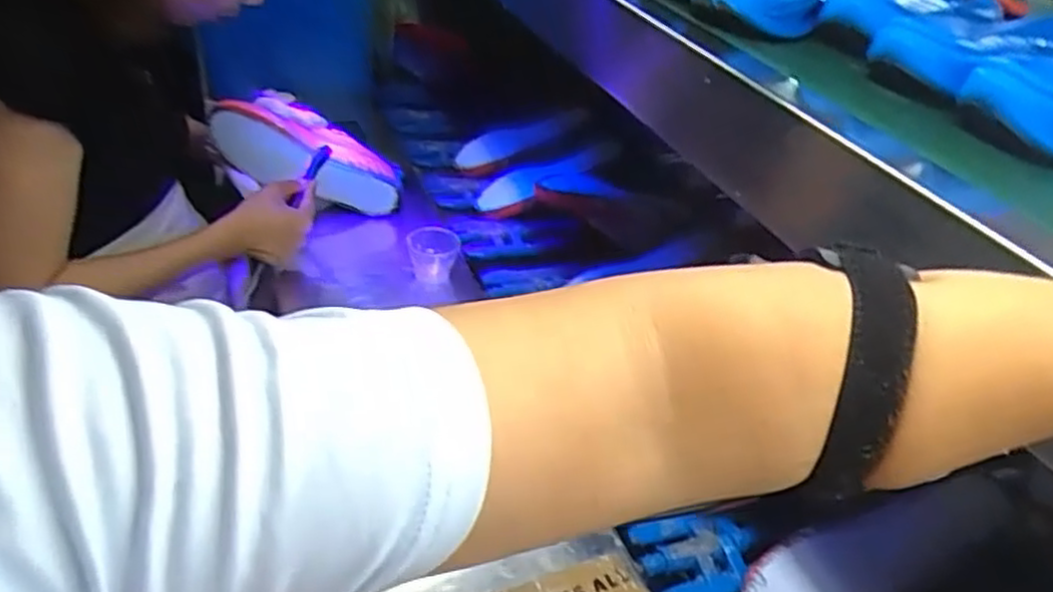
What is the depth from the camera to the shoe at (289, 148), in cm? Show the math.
Opposite edges: (215, 101), (391, 213)
Physical size parallel to the image plane ≈ 26.7 cm
Size in the image = √((391 - 215)² + (213 - 101)²) = 209 px
Focal length ≈ 730 px
Depth = focal length × physical size / size in the image = 730 × 26.7 / 209 = 93.3 cm
